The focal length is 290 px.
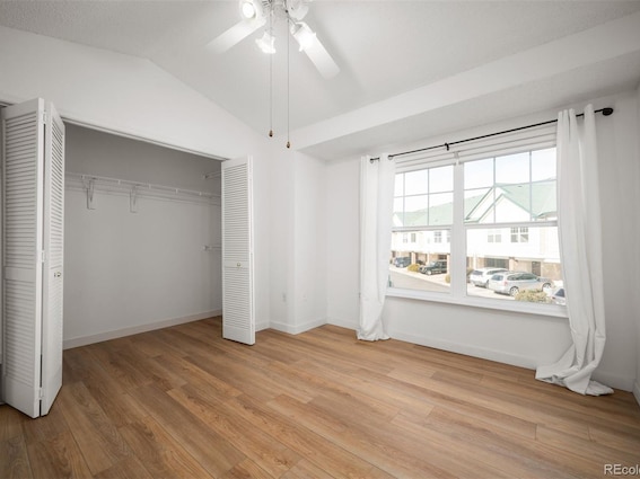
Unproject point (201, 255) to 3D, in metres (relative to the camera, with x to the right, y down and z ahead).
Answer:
(-1.86, 0.25, 4.60)

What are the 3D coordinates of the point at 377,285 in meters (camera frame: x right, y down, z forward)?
(0.70, 0.56, 3.59)

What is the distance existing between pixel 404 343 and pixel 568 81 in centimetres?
285

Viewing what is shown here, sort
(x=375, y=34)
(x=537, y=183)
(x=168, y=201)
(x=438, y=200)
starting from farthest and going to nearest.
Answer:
(x=168, y=201), (x=438, y=200), (x=537, y=183), (x=375, y=34)

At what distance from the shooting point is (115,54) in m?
2.71

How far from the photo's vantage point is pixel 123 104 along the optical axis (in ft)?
8.97

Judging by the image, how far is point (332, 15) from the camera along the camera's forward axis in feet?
7.38

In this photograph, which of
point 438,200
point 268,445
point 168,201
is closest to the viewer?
point 268,445

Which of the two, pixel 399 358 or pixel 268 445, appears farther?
pixel 399 358

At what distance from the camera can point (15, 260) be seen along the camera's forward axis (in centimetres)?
202

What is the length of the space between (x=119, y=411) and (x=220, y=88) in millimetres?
3142

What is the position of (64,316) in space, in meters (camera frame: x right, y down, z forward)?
(-2.86, 0.86, 3.25)

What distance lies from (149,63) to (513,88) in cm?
336

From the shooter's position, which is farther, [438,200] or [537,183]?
[438,200]

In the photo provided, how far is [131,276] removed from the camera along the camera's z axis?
12.6 feet

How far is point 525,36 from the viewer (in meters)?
2.18

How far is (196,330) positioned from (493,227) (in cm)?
378

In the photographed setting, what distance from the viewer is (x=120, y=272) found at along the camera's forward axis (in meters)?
3.73

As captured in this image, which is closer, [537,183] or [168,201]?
[537,183]

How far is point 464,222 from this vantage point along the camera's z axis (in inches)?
126

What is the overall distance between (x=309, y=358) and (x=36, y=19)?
3566 mm

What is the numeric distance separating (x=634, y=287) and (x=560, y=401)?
107 centimetres

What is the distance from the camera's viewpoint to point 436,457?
1.62m
